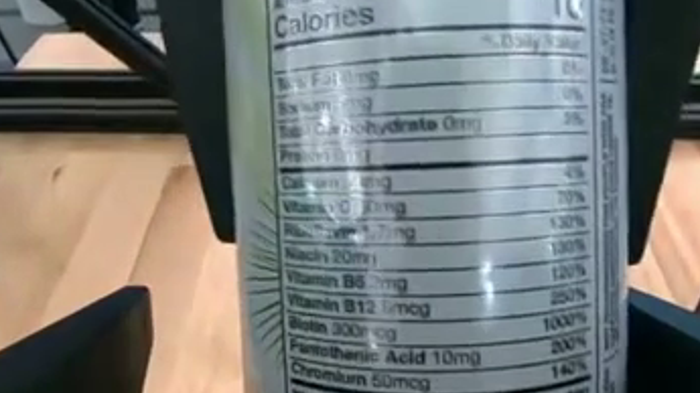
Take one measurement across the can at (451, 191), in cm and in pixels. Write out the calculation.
Real size: about 5.3 cm
Opposite edges: (235, 197), (626, 187)
Size in pixels = sqrt((626 - 235)^2 + (197 - 187)^2) = 391 px
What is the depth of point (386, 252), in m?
0.077
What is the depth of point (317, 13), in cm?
7.9
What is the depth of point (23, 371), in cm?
7.3
